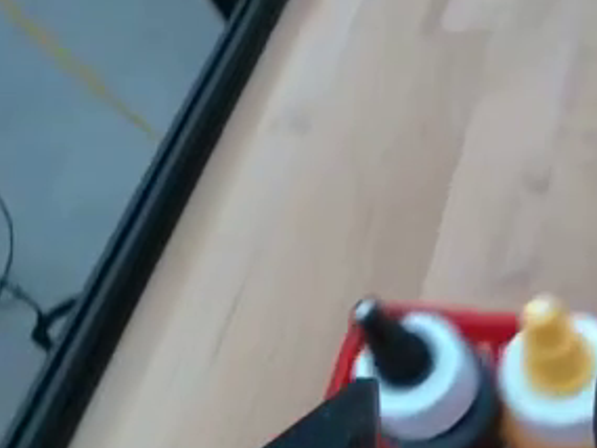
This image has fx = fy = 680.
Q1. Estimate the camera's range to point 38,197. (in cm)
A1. 222.6 cm

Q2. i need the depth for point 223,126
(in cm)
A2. 42.1 cm

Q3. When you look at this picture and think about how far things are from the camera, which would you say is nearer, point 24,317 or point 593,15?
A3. Point 593,15

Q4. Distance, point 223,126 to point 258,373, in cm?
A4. 17.4 cm

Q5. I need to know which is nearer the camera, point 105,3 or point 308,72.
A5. Point 308,72

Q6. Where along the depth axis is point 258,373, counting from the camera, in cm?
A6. 29.9 cm

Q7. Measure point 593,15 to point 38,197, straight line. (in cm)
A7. 210.4 cm

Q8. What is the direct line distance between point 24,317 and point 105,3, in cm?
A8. 148.4 cm

